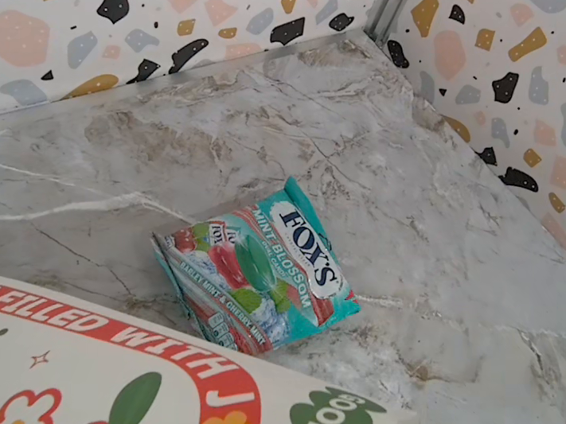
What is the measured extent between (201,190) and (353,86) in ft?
0.876

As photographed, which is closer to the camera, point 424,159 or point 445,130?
point 424,159

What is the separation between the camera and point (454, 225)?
59.3cm

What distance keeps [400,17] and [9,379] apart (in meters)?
0.714

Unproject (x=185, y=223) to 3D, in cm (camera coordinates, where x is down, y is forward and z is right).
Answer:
(1.0, 49.4, -9.0)

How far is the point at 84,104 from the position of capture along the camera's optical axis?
544mm

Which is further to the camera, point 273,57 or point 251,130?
point 273,57

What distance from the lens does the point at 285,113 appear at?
2.016ft

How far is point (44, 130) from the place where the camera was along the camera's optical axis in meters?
0.506

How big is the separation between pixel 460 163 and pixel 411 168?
7.6cm

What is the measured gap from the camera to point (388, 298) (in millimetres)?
511

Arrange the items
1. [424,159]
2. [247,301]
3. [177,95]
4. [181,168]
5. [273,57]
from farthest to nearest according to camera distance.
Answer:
[273,57]
[424,159]
[177,95]
[181,168]
[247,301]

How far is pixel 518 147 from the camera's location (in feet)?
2.318

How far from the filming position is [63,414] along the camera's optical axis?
7.42 inches

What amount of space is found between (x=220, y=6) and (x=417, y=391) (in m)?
0.428

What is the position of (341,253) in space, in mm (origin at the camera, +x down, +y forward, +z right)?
(38, 527, 58)

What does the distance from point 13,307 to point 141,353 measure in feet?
0.282

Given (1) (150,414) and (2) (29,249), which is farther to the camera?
(2) (29,249)

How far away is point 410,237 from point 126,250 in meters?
0.286

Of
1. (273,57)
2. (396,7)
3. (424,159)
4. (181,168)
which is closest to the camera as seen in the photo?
(181,168)

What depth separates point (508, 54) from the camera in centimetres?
67.8

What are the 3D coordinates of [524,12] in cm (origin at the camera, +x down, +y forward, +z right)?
(-22.8, 64.5, 29.6)

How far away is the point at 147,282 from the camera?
45.2 centimetres
